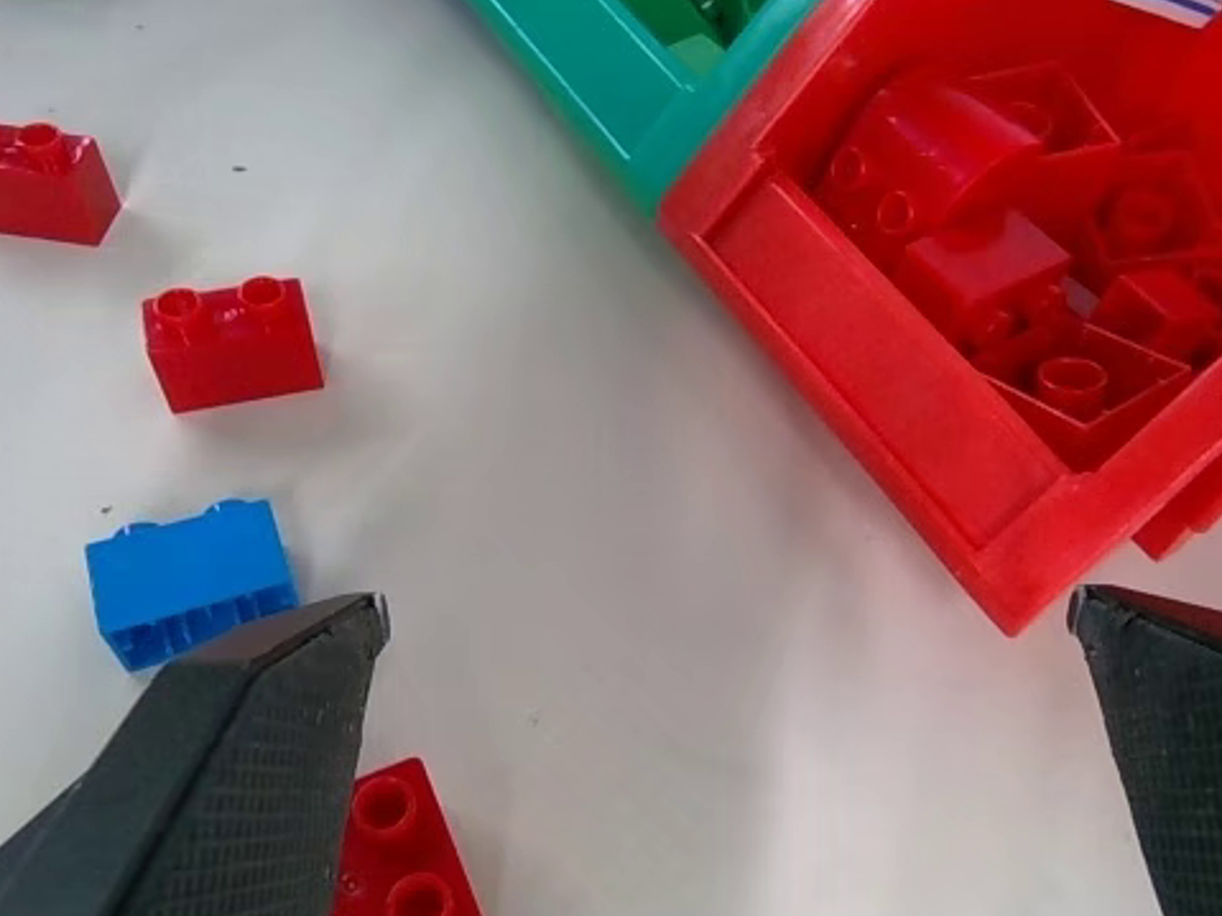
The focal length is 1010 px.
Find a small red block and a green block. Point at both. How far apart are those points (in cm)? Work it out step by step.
Small red block: at (223, 345), depth: about 20.5 cm
Green block: at (646, 95), depth: about 23.5 cm
Gap in the image plane: about 10.7 cm
Depth gap = 23.5 - 20.5 = 3.0 cm
Straight-line distance = sqrt(gap in the image plane^2 + depth gap^2) = sqrt(10.7^2 + 3.0^2) = 11.1 cm
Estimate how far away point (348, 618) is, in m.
0.095
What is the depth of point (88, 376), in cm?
21.5
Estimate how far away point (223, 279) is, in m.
0.235
